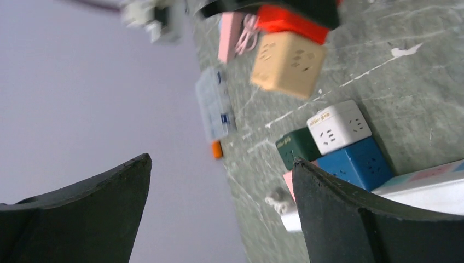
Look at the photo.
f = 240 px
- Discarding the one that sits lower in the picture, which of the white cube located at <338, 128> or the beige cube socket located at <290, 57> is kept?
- the beige cube socket
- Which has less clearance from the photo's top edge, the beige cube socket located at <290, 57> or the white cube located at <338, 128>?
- the beige cube socket
